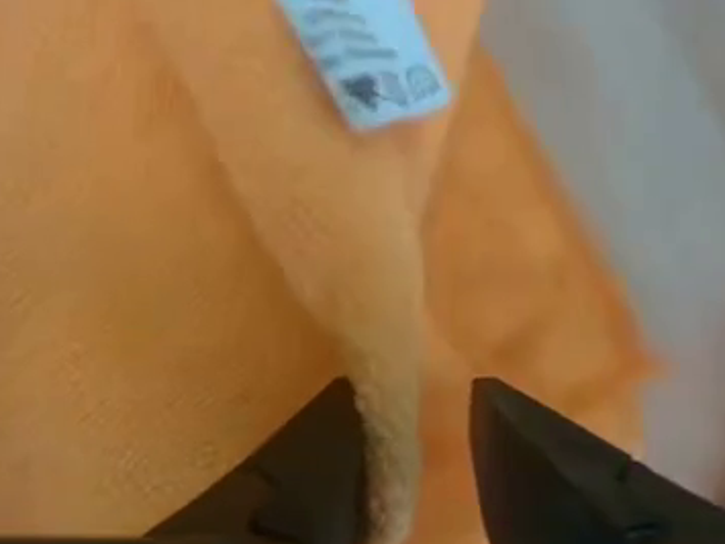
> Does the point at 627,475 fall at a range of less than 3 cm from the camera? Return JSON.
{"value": false}
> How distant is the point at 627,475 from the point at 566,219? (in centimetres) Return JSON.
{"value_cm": 8.2}
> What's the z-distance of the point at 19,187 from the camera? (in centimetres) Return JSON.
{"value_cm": 12.4}
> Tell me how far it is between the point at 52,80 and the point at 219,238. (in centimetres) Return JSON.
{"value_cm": 4.3}
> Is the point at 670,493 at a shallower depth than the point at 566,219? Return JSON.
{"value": true}
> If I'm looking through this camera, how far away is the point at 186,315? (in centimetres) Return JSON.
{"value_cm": 13.0}
